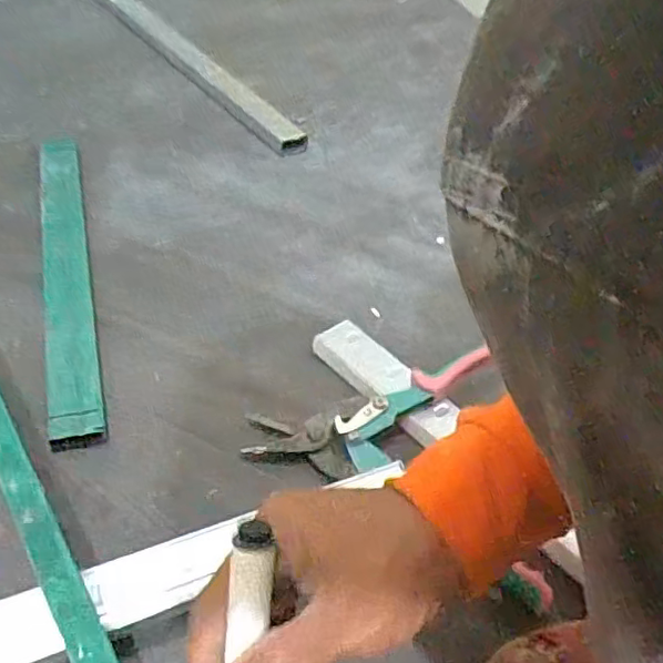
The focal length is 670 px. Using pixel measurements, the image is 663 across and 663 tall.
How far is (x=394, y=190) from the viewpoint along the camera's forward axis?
2.605 feet

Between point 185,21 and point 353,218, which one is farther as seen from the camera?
point 185,21

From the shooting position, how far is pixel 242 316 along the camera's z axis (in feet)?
1.99

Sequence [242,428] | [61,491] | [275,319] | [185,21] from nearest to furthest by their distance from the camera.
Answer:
[61,491]
[242,428]
[275,319]
[185,21]

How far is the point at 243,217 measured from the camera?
0.72m

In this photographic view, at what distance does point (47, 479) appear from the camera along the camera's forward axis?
1.529 ft

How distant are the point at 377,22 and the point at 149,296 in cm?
70.6

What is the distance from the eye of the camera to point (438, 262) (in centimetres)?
69.8

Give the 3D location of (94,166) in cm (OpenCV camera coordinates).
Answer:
(-26.9, -18.7, 76.0)

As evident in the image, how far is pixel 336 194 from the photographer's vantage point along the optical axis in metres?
0.77

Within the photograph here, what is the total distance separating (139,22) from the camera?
1021 mm

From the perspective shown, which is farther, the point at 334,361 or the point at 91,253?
the point at 91,253

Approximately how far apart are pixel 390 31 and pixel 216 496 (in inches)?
35.37

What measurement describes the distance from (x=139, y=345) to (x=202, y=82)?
0.51 metres

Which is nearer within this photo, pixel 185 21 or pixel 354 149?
pixel 354 149

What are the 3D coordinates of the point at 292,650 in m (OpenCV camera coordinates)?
(-0.014, 0.117, 0.247)

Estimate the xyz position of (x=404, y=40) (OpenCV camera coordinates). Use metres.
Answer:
(0.122, -0.489, 1.124)

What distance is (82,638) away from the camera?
321mm

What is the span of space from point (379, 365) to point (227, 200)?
1.006 feet

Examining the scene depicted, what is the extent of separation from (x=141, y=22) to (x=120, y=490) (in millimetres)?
812

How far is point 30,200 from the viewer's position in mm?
701

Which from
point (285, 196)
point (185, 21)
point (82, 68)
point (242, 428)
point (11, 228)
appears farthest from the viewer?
point (185, 21)

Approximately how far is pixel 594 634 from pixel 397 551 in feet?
0.58
